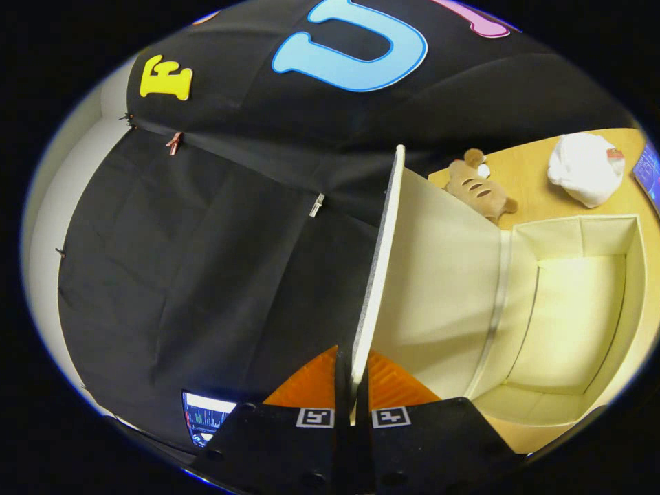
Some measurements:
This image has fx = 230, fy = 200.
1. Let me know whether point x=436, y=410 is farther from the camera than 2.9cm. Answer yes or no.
yes
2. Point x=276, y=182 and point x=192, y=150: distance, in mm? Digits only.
422
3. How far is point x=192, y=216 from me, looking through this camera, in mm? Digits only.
686
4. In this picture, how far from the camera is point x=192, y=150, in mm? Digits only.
720
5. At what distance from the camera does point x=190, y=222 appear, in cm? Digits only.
68.0
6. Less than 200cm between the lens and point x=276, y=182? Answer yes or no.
yes
